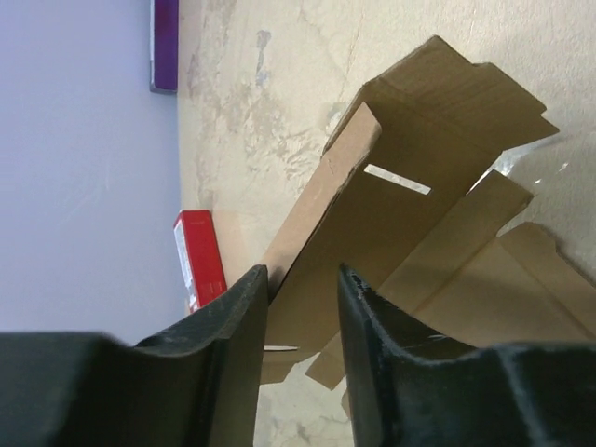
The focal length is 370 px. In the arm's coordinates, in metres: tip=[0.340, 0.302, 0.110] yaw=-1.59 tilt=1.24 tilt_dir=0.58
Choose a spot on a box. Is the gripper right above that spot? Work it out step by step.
Box: at (201, 267)
Spot straight below the gripper: (301, 273)
Error right in the picture ≈ -0.355 m
Error up in the picture ≈ -0.027 m
Picture right, in the arm's axes = (cos(yaw), sin(yaw)) = (cos(-1.59), sin(-1.59)) = (-0.019, -1.000)
Picture up, in the arm's axes = (-sin(yaw), cos(yaw)) = (1.000, -0.019)
Move = error right * picture right + error up * picture up = -0.355 * (-0.019, -1.000) + (-0.027) * (1.000, -0.019) = (-0.020, 0.356) m
Target = tip + move = (0.340, 0.302) + (-0.020, 0.356) = (0.320, 0.658) m
Length of the move = sqrt((-0.020)^2 + 0.356^2) = 0.357 m
Lined up (within 0.02 m)? 0.357 >= 0.02, so no
